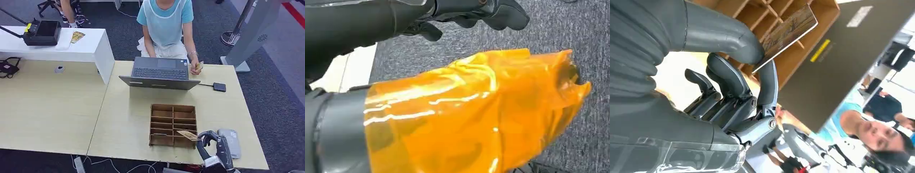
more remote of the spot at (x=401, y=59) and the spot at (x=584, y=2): spot at (x=401, y=59)
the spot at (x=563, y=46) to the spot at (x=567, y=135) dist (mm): 224
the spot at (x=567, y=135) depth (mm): 533
